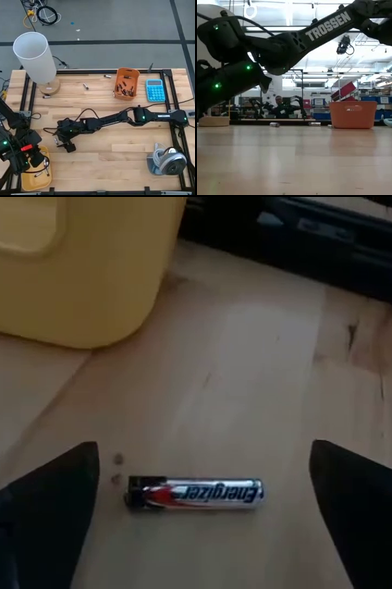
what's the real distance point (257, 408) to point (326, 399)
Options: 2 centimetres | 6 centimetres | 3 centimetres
3 centimetres
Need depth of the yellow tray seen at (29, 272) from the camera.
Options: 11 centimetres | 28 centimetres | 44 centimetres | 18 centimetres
11 centimetres
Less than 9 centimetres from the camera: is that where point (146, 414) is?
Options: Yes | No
No
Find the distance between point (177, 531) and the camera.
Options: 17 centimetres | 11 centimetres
11 centimetres
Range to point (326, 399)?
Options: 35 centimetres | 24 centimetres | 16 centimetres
16 centimetres
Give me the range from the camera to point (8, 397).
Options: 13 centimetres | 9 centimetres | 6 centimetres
13 centimetres
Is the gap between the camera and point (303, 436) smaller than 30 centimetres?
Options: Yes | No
Yes
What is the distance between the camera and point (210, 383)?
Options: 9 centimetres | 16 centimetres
16 centimetres
